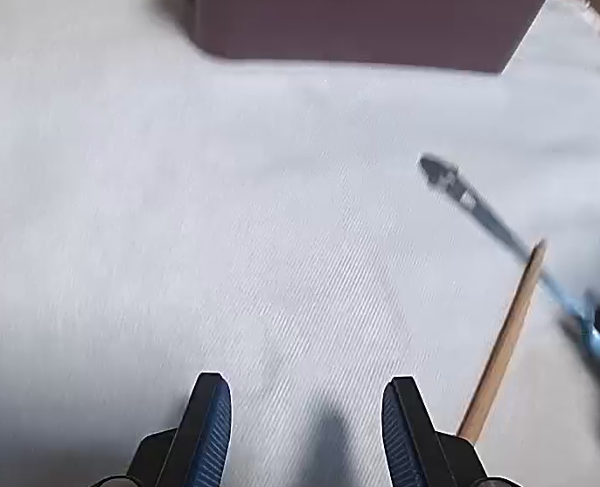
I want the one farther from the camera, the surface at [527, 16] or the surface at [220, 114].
the surface at [527, 16]
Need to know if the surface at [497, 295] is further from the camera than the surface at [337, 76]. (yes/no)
no
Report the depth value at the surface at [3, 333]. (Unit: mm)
about 146 millimetres
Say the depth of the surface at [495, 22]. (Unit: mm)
about 253 millimetres
